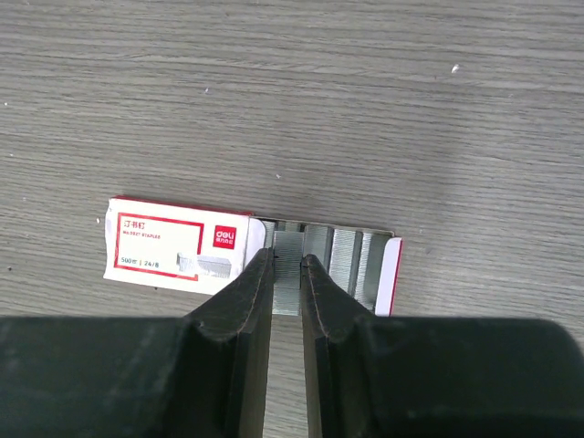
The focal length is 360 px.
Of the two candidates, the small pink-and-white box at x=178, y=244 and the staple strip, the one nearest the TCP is the staple strip.
